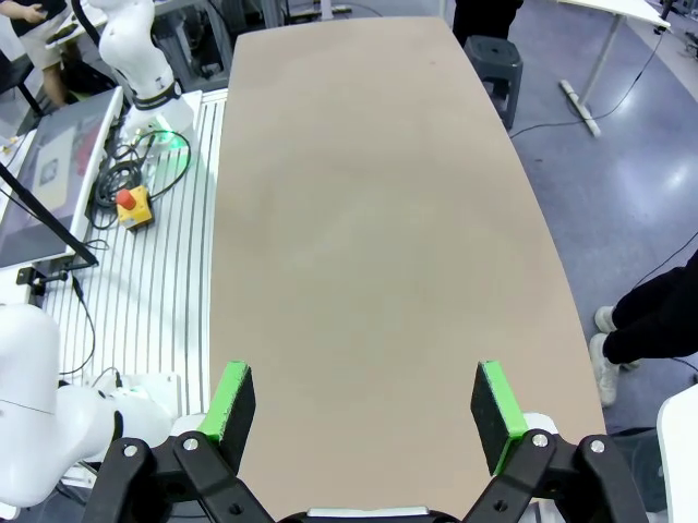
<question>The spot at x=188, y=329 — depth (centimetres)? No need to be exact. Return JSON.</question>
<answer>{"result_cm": 74}</answer>
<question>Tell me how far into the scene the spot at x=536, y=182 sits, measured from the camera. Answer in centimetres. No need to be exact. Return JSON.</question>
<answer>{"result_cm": 180}</answer>
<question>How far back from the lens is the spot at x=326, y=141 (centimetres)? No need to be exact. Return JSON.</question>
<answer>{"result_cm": 76}</answer>
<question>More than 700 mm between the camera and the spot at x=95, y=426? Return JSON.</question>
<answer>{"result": false}</answer>
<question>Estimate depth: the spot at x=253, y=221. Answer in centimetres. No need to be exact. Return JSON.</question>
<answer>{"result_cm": 68}</answer>
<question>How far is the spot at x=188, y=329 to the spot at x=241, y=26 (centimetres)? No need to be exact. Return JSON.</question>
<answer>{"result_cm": 197}</answer>
